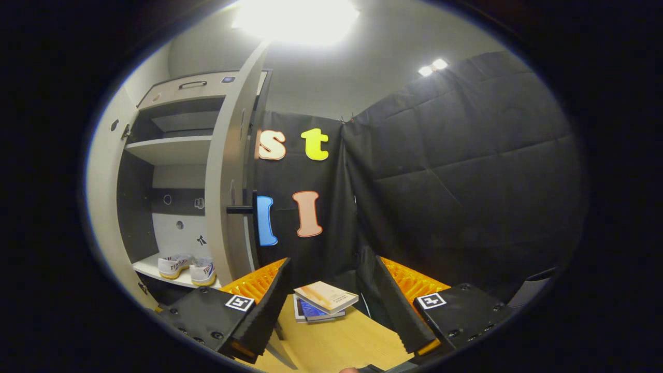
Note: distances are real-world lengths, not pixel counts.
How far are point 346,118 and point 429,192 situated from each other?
3.498 feet

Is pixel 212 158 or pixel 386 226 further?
pixel 386 226

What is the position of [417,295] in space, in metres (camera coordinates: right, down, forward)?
(0.053, 0.075, 0.074)

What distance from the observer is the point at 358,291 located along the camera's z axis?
925 mm

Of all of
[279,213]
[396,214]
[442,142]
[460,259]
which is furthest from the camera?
[279,213]

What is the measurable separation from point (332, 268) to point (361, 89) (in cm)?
159.2

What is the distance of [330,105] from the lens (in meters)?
1.241

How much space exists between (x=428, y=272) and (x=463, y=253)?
197 mm

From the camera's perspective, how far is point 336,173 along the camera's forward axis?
112.1cm

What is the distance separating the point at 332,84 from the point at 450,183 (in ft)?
4.278

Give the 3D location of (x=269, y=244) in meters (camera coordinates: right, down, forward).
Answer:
(-0.358, 0.346, 0.842)

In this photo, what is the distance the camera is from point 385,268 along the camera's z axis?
0.381 feet

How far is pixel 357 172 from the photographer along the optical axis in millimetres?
1023

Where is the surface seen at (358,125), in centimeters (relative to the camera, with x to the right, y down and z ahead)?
(17.7, -51.5, 105.8)

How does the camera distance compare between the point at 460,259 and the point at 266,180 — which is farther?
the point at 266,180

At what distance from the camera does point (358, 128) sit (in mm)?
1050

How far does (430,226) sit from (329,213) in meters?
0.638

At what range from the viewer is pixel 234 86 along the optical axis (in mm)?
134

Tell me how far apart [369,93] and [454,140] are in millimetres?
980

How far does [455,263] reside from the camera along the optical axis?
0.440 m

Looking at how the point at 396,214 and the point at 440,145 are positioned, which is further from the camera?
the point at 396,214

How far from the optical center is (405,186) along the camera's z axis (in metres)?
0.683

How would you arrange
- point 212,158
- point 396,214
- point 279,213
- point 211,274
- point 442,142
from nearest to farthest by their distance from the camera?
1. point 212,158
2. point 211,274
3. point 442,142
4. point 396,214
5. point 279,213
